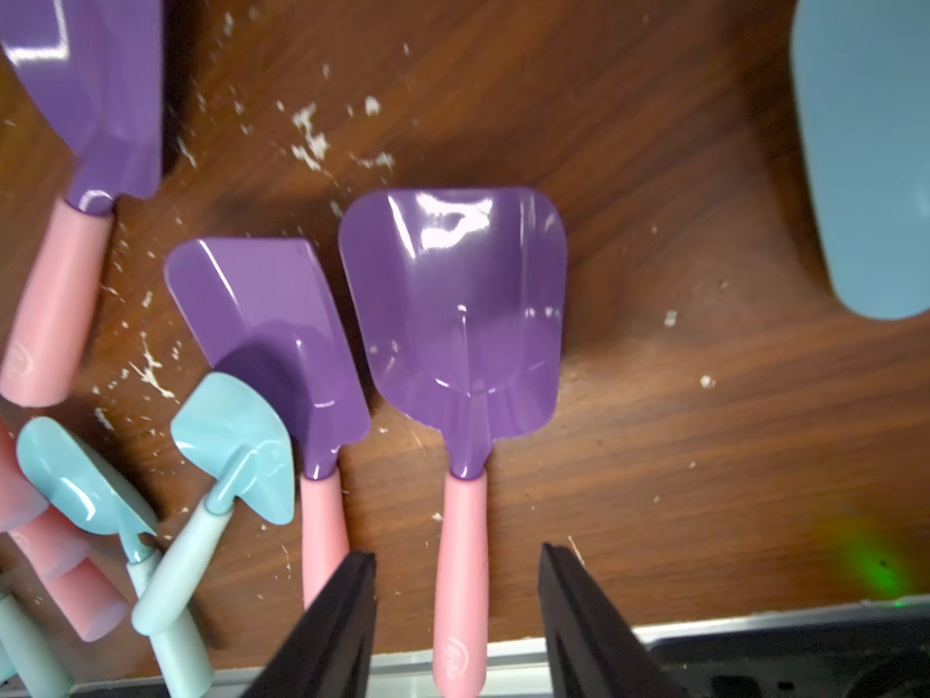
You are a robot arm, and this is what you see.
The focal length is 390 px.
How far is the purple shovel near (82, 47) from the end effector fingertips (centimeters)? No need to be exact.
20 centimeters.
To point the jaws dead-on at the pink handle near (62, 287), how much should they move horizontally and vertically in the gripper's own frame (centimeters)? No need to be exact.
Left 17 centimeters and up 3 centimeters.
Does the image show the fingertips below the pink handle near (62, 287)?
Yes.
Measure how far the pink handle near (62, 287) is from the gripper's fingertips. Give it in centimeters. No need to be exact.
21 centimeters.
